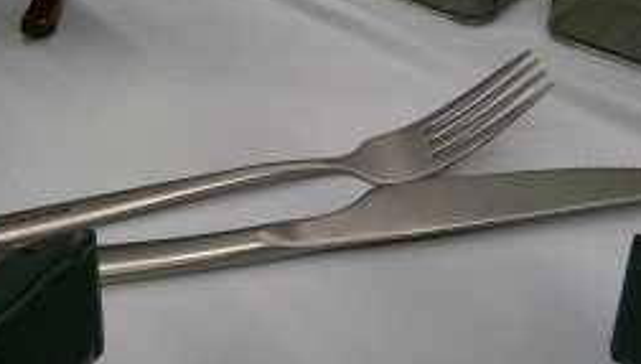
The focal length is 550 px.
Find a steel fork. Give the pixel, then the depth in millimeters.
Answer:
[270, 174], 180 millimeters

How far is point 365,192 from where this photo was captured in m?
0.17

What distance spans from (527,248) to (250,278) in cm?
7.7

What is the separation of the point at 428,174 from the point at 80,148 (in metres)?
0.13

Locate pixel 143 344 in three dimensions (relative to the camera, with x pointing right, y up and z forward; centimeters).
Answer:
(-4.8, -4.4, 14.7)

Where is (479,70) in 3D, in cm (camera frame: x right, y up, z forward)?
(5.8, 4.0, 20.5)

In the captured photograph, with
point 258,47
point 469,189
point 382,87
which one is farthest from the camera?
point 258,47

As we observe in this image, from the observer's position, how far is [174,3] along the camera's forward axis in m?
0.27

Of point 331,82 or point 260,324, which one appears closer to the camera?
point 260,324

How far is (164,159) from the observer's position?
7.73 inches

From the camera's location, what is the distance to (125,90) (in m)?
0.23

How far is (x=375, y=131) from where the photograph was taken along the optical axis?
0.19 meters

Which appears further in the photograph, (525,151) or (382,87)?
(382,87)

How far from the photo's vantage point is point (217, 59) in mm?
233

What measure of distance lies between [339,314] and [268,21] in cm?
14.9

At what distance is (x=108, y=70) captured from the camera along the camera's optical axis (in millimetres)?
240

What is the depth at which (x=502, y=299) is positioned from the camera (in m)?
0.14
